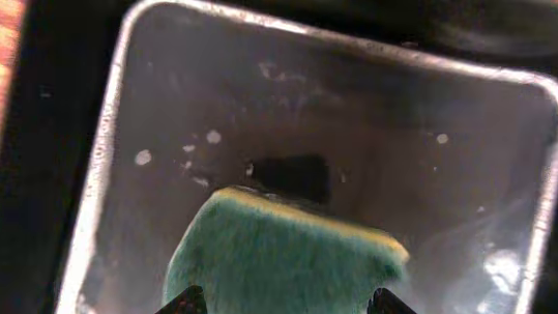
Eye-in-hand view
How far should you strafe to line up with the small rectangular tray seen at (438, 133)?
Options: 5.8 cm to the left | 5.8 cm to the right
5.8 cm to the right
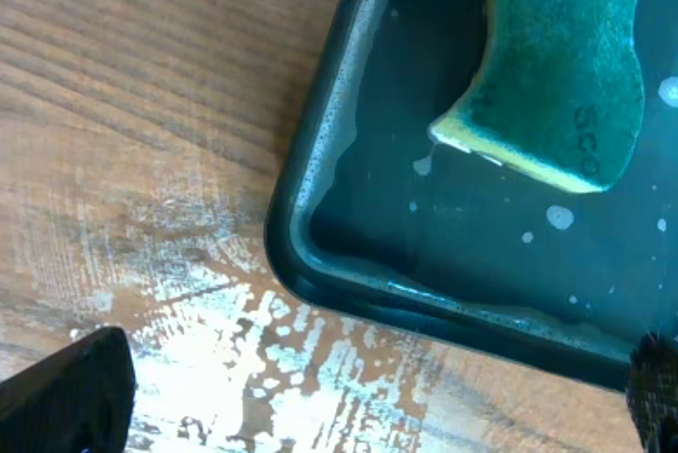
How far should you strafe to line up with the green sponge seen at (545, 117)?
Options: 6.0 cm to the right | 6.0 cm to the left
6.0 cm to the right
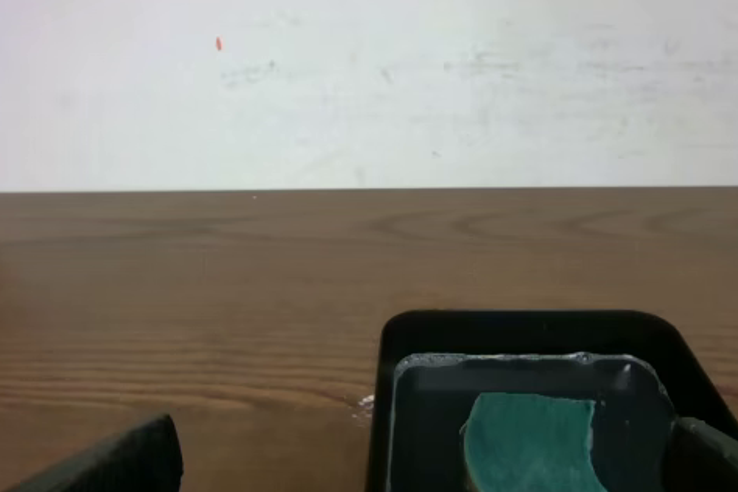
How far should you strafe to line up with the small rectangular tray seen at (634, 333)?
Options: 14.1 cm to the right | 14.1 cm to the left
14.1 cm to the right
